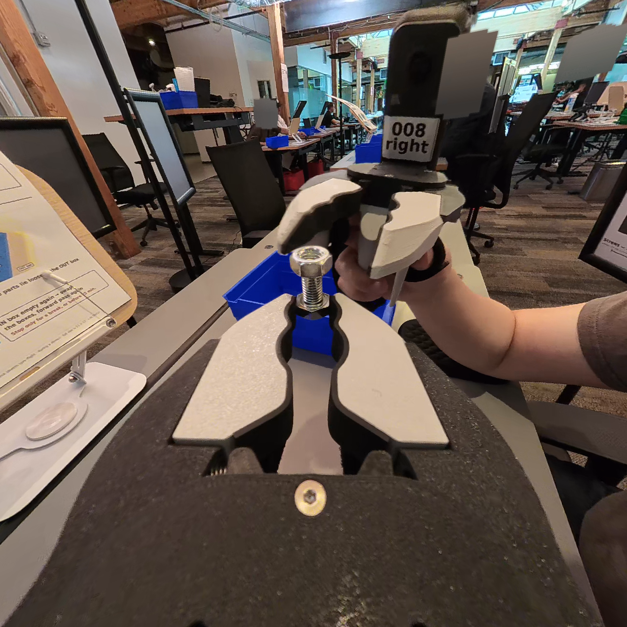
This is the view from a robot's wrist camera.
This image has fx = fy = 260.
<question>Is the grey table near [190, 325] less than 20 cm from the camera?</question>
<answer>No.</answer>
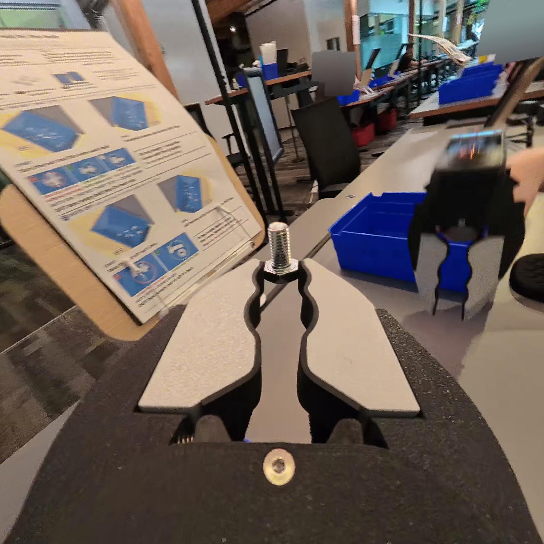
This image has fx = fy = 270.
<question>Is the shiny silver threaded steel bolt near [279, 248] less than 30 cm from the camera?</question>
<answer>Yes.</answer>
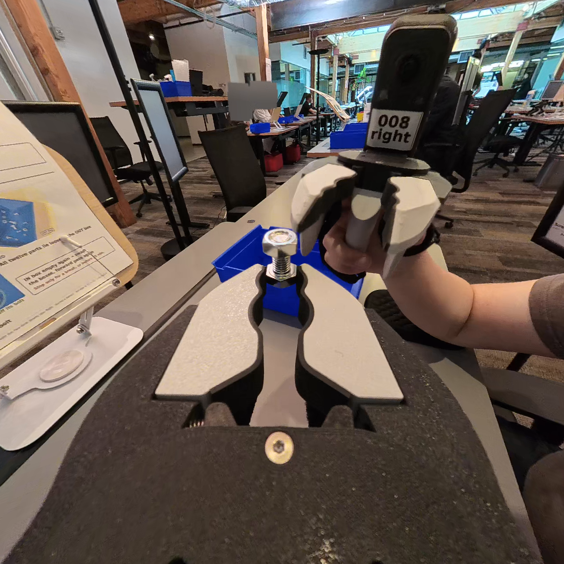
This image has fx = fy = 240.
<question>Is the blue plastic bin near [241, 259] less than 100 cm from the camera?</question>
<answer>Yes.</answer>
